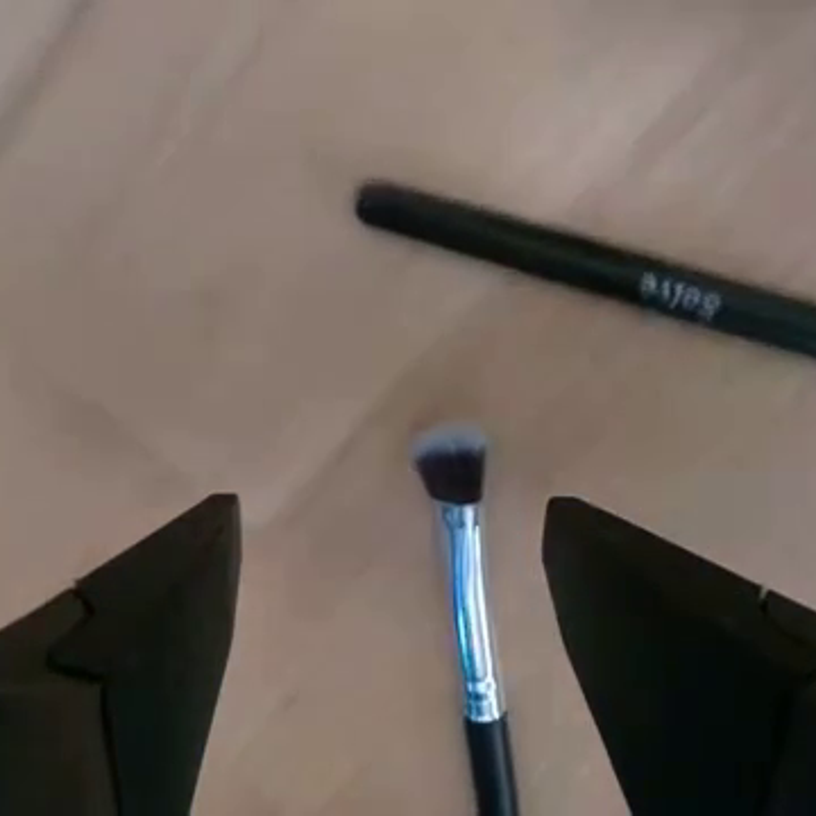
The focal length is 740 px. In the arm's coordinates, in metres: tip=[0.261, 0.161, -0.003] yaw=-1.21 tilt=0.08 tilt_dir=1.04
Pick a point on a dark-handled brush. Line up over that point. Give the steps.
Dark-handled brush: pixel (449, 454)
Where the gripper would land: (400, 492)
Error right in the image ≈ 0.008 m
Error up in the image ≈ 0.007 m
Image right, in the arm's axes = (cos(yaw), sin(yaw)) = (cos(-1.21), sin(-1.21)) = (0.353, -0.936)
Image up, in the arm's axes = (-sin(yaw), cos(yaw)) = (0.936, 0.353)
Move = error right × image right + error up × image up = 0.008 × (0.353, -0.936) + 0.007 × (0.936, 0.353) = (0.009, -0.005) m
Target = tip + move = (0.261, 0.161) + (0.009, -0.005) = (0.270, 0.156) m
Length of the move = √(0.009² + (-0.005)²) = 0.010 m
Lined up to begin with (within 0.02 m)? 0.010 < 0.02, so yes
